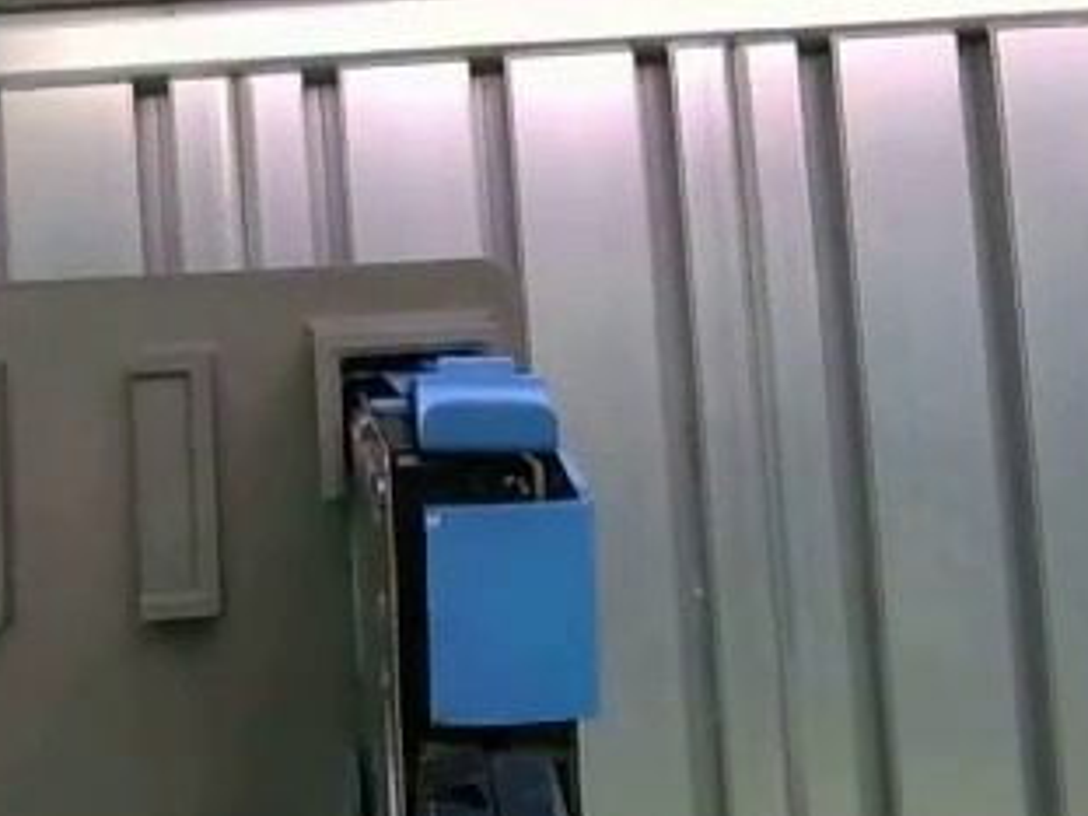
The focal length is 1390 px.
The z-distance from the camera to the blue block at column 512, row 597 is 17 centimeters.
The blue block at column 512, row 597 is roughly 2 centimeters across.
